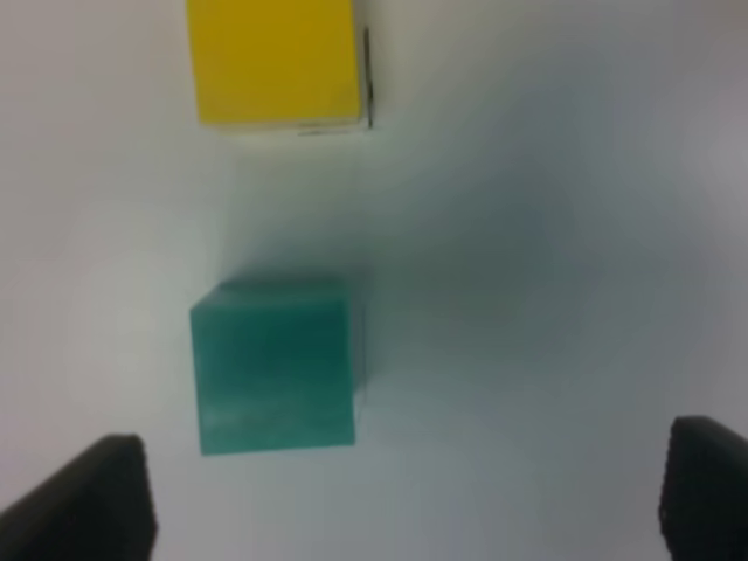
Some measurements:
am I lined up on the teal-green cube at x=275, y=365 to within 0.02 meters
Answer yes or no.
no
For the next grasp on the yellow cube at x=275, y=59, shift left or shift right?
left
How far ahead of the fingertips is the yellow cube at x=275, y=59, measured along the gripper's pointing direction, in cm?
approx. 8.9 centimeters
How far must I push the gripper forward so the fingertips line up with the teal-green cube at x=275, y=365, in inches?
approx. 2.5 inches
